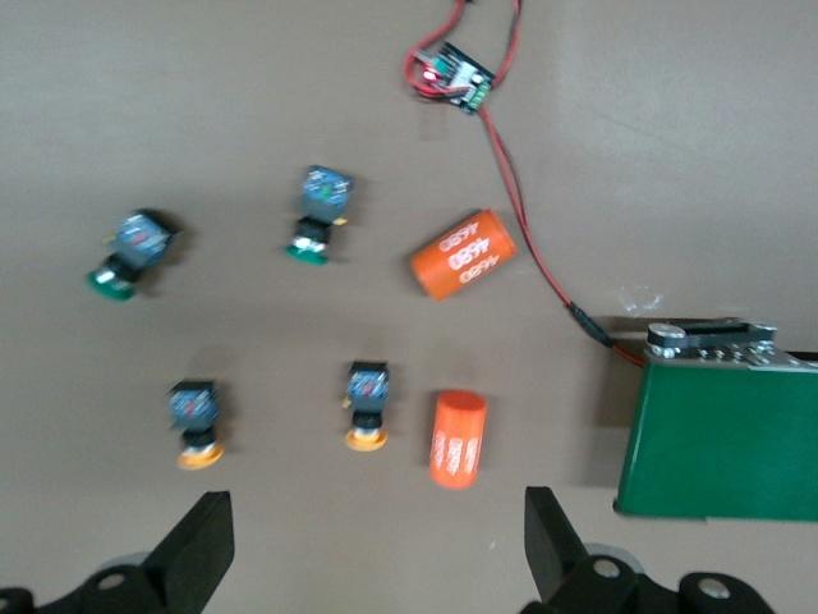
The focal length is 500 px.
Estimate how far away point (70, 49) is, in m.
0.391
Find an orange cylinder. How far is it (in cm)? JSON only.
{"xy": [476, 246], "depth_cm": 39.9}
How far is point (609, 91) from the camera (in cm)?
40.2
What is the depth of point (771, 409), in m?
0.415
